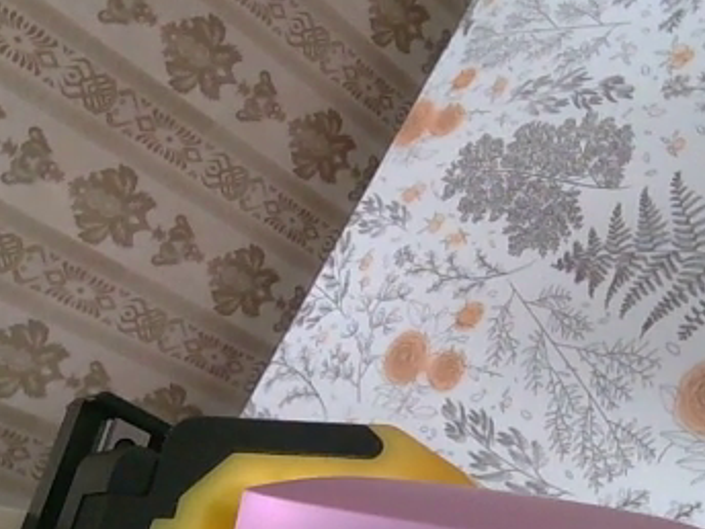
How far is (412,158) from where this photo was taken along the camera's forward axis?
25.70 inches

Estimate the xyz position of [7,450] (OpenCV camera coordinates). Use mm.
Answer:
(-279, 150, 635)

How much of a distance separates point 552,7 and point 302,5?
213 millimetres

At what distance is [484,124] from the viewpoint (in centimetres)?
60.7

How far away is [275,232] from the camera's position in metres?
0.73

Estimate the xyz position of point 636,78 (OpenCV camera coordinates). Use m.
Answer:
(0.182, -0.119, 0.519)

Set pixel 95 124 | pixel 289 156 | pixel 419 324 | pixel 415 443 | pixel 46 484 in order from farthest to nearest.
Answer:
pixel 289 156 → pixel 95 124 → pixel 419 324 → pixel 46 484 → pixel 415 443

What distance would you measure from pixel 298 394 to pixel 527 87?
287mm

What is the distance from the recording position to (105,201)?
638 millimetres

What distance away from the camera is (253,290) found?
0.73 m

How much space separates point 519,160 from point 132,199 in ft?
1.01

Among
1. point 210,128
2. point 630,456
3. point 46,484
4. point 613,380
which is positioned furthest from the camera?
point 210,128

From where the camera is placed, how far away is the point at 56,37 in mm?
594

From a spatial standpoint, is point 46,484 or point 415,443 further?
point 46,484

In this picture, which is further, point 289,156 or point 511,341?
point 289,156

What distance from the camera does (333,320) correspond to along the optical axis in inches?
24.67

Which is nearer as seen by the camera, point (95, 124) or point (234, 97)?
point (95, 124)

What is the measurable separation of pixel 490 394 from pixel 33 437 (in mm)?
386

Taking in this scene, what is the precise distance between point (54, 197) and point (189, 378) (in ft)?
0.65

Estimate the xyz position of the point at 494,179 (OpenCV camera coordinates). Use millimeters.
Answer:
(101, -60, 571)

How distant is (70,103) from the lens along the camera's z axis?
2.001ft

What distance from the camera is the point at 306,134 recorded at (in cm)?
72.4

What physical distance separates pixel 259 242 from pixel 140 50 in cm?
19.2
